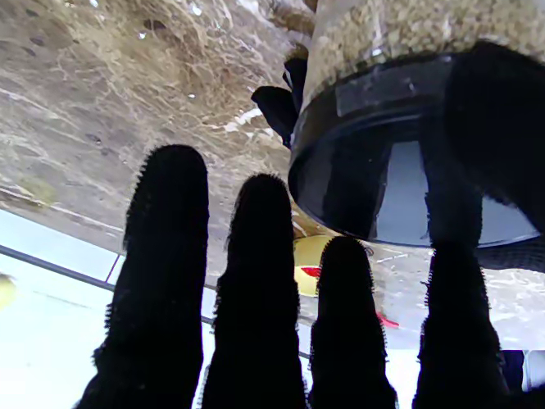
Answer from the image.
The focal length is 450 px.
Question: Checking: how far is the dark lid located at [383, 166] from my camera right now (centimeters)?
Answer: 11.3

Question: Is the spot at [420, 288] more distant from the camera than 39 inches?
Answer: No

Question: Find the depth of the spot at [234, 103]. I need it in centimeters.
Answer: 26.2

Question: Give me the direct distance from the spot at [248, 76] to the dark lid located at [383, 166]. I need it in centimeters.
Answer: 14.4

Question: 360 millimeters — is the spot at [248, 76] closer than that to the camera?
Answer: Yes

